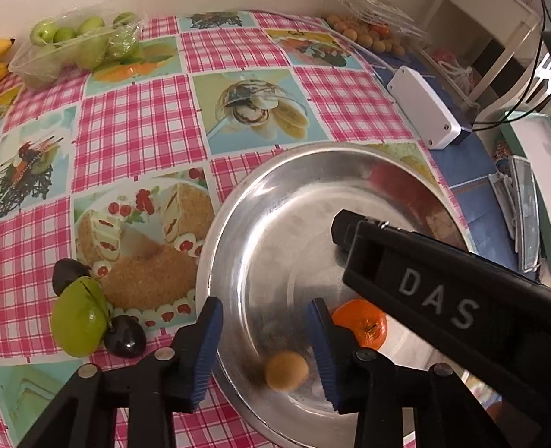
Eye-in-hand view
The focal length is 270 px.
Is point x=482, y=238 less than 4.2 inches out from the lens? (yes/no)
no
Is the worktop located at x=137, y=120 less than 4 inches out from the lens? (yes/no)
no
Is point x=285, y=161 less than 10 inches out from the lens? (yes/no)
yes
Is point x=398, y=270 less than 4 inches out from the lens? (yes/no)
yes
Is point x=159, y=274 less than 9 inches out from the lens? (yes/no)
yes
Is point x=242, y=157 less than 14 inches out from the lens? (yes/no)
yes
